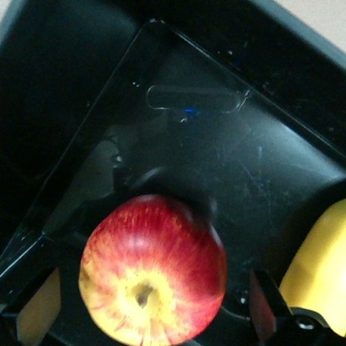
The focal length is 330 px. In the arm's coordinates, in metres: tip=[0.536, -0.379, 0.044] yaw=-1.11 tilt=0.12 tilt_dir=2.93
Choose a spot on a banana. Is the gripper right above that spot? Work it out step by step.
Banana: at (340, 263)
Going straight down, the gripper lands at: (154, 287)
Gap right in the image ≈ 0.096 m
Gap up in the image ≈ 0.008 m
Image right, in the arm's axes = (cos(yaw), sin(yaw)) = (cos(-1.11), sin(-1.11)) = (0.445, -0.896)
Image up, in the arm's axes = (-sin(yaw), cos(yaw)) = (0.896, 0.445)
Move = gap right × image right + gap up × image up = 0.096 × (0.445, -0.896) + 0.008 × (0.896, 0.445) = (0.050, -0.082) m
Goal = tip + move = (0.536, -0.379) + (0.050, -0.082) = (0.586, -0.461) m
Distance to move = √(0.050² + (-0.082)²) = 0.096 m
Lined up (within 0.02 m)? 0.096 ≥ 0.02, so no
